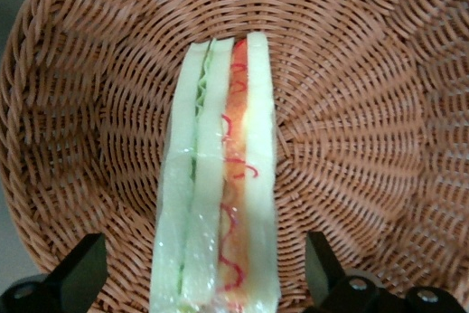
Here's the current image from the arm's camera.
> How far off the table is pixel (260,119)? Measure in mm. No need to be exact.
69
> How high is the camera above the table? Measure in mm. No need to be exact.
239
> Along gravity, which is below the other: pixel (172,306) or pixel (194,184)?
pixel (194,184)
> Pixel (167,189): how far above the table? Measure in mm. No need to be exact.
95
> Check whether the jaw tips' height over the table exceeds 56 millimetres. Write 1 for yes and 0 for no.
1
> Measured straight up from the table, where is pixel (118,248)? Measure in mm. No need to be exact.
20
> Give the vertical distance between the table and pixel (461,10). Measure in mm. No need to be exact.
47
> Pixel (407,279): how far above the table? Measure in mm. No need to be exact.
33
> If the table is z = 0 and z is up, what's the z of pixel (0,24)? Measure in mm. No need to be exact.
0
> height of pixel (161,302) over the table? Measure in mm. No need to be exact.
124
